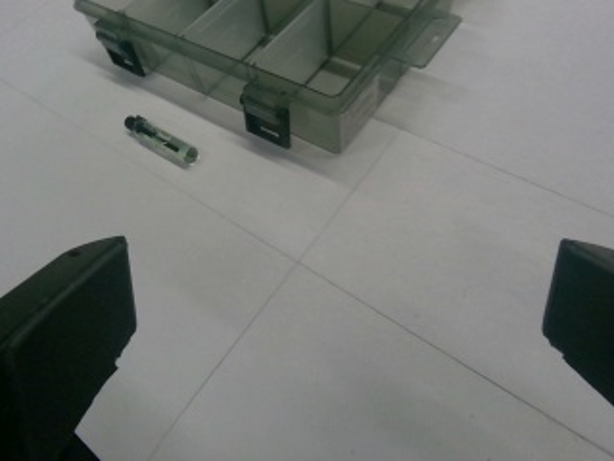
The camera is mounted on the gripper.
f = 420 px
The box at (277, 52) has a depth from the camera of 207 millimetres.
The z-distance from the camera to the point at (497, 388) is 157 millimetres.
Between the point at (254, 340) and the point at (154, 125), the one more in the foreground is the point at (254, 340).
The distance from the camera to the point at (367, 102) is 207 millimetres.
